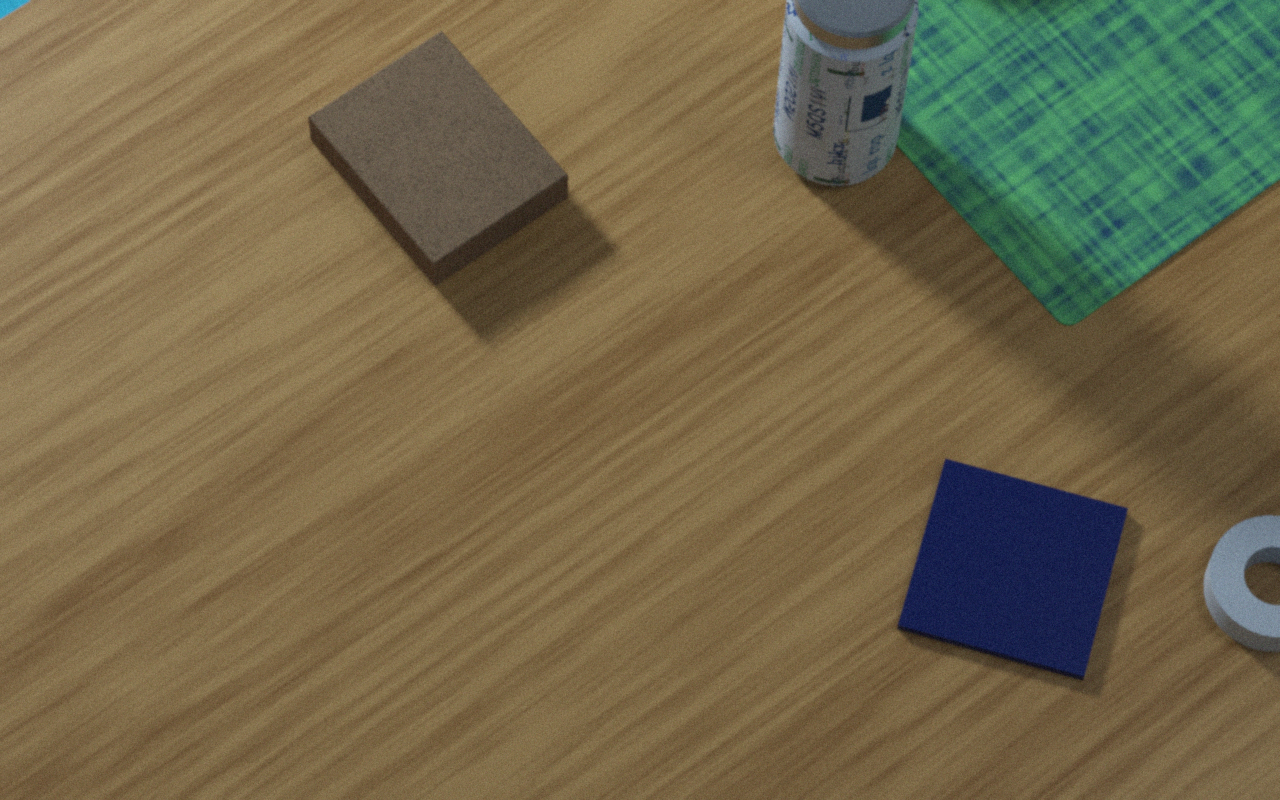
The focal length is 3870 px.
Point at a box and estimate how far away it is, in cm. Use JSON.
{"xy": [438, 158], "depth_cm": 201.9}
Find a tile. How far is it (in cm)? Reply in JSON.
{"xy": [1013, 569], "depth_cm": 194.5}
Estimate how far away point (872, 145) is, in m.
2.008
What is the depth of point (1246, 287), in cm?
202.5
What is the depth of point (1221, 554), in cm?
193.6
